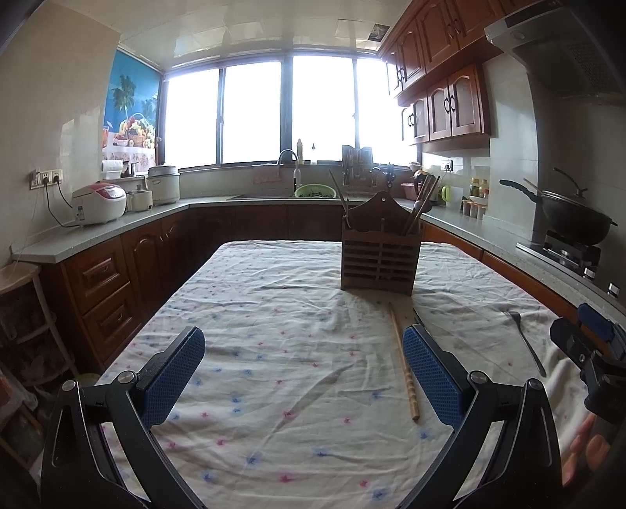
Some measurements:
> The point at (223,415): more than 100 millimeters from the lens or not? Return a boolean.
true
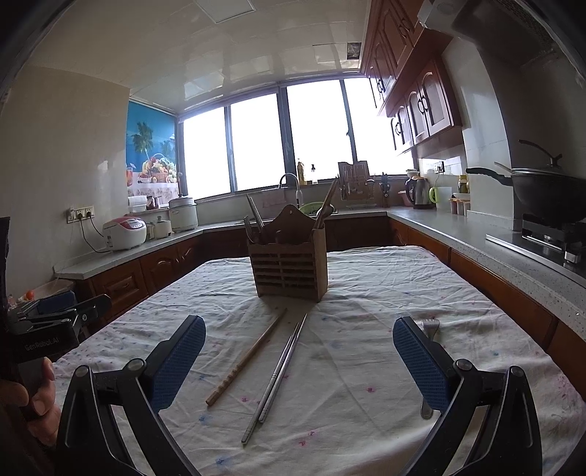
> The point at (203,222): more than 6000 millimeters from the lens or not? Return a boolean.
false
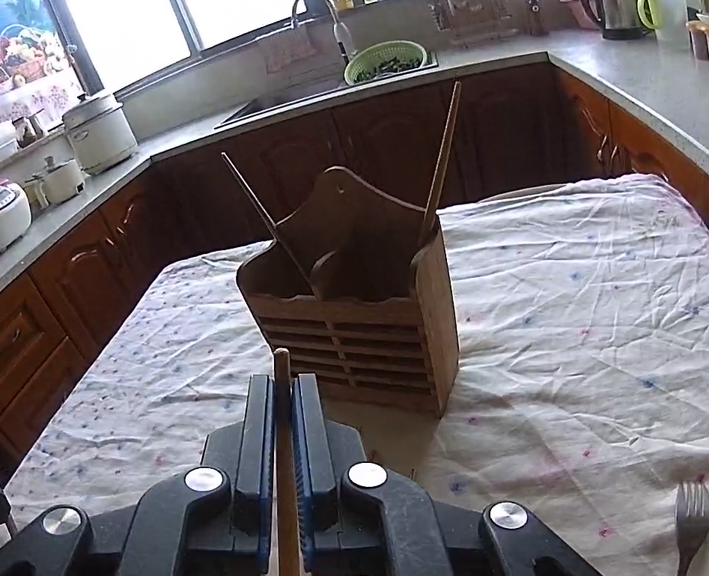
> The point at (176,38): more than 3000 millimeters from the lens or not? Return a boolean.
false
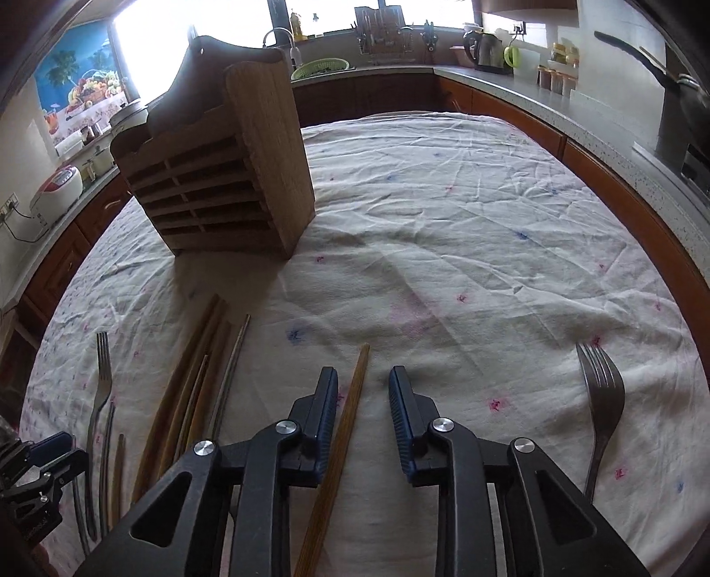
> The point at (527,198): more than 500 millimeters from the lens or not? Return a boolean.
false
